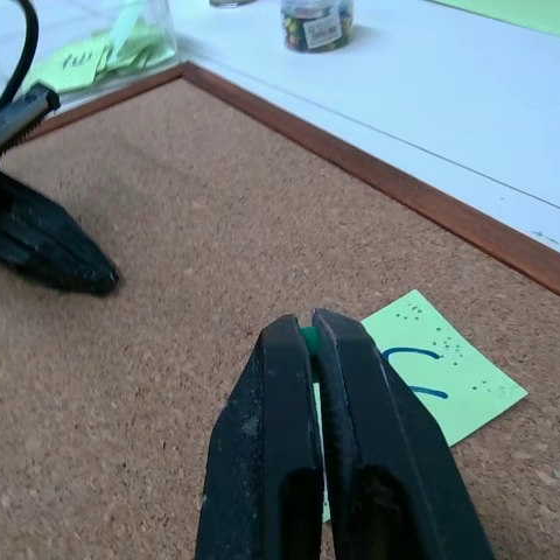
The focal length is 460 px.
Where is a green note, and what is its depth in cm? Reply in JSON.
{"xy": [461, 387], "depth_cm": 14.7}
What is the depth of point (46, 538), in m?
0.13
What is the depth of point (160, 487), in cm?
13.6
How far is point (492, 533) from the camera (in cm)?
11.9
